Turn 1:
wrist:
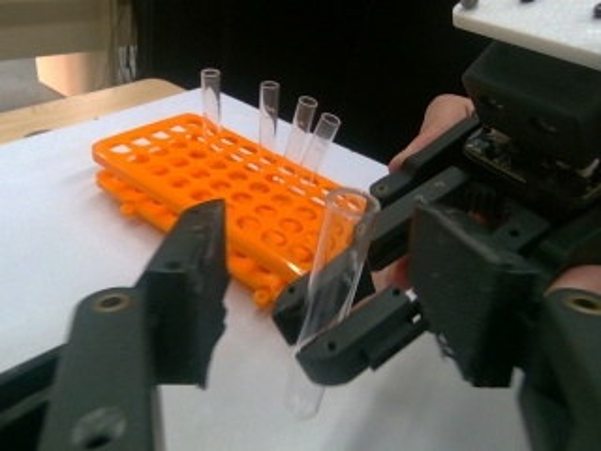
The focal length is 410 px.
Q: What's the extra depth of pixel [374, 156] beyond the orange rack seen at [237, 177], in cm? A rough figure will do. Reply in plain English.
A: The additional distance from the camera to pixel [374, 156], beyond the orange rack seen at [237, 177], is 82 centimeters.
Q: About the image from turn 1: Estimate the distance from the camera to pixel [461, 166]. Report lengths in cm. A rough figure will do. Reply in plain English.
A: The camera's distance to pixel [461, 166] comes out to 17 centimeters.
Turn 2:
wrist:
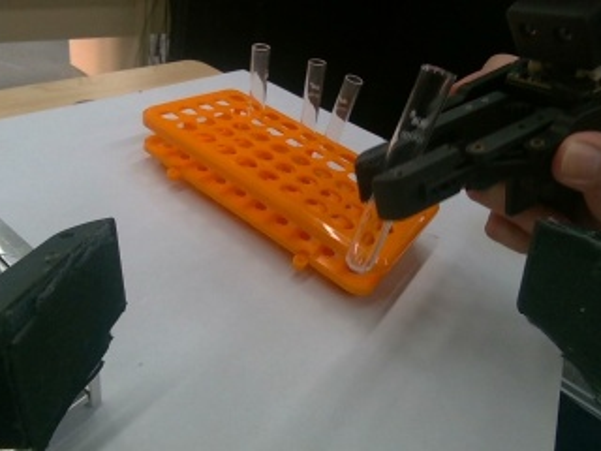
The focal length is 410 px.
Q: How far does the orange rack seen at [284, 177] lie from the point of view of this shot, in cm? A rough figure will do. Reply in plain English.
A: The camera sees the orange rack seen at [284, 177] at a depth of 32 centimeters.
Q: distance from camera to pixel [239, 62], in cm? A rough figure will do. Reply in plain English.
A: Relative to the camera, pixel [239, 62] sits at a depth of 141 centimeters.
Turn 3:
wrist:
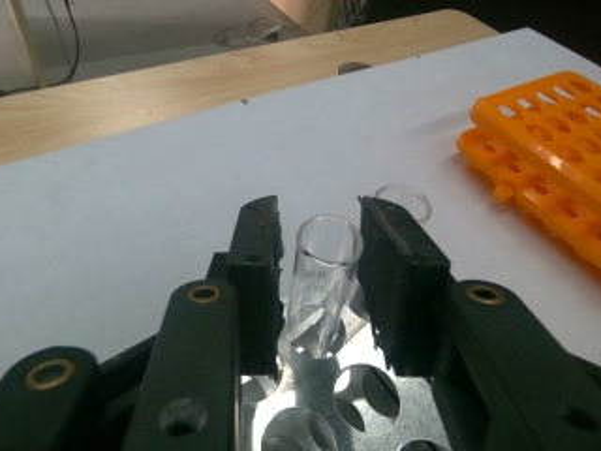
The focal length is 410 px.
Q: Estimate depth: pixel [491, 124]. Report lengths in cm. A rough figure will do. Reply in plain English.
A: Pixel [491, 124] appears at a camera distance of 27 centimeters.
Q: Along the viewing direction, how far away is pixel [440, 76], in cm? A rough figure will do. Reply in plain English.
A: Pixel [440, 76] has a depth from the camera of 39 centimeters.
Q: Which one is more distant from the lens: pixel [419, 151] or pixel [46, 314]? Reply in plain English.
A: Of pixel [419, 151] and pixel [46, 314], the camera is farther from pixel [419, 151].
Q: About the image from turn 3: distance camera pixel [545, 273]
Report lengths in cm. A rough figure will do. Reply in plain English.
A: Pixel [545, 273] sits 26 centimeters from the camera.
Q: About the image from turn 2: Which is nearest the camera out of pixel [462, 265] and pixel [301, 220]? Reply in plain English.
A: Weighing pixel [462, 265] against pixel [301, 220] for camera distance, the nearer is pixel [301, 220].
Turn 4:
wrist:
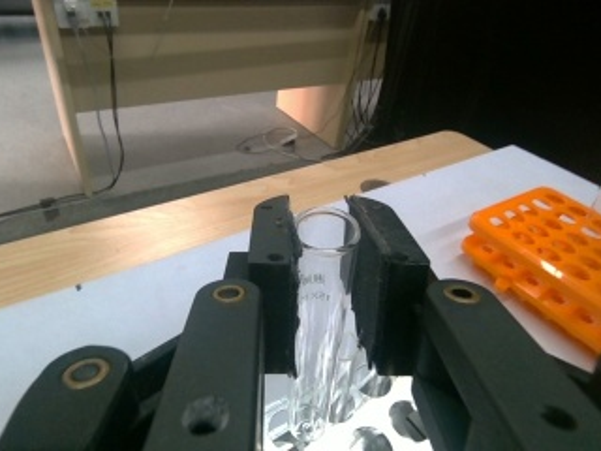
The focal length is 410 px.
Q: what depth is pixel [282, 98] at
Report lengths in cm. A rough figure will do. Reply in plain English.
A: Pixel [282, 98] lies at roughly 229 centimeters from the camera.
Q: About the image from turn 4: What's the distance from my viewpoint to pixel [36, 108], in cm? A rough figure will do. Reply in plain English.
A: Pixel [36, 108] sits 209 centimeters from the camera.
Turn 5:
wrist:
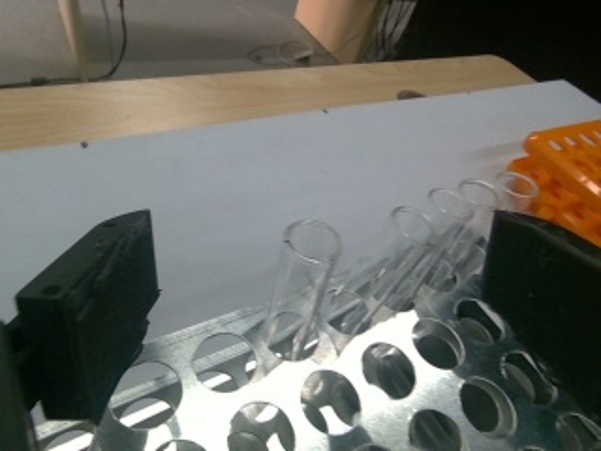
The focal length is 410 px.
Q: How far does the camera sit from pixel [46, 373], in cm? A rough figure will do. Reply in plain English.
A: The depth of pixel [46, 373] is 6 centimeters.
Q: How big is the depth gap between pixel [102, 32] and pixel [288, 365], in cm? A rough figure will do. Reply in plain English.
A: The depth of pixel [102, 32] minus the depth of pixel [288, 365] comes out to 148 centimeters.
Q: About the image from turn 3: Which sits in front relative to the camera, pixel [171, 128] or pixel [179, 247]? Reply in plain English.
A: The nearer to the camera, of pixel [171, 128] and pixel [179, 247], is pixel [179, 247].
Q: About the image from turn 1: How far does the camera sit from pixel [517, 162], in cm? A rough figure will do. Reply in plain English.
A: Pixel [517, 162] sits 15 centimeters from the camera.
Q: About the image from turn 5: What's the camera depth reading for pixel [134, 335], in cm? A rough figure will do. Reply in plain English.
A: The camera sees pixel [134, 335] at a depth of 8 centimeters.
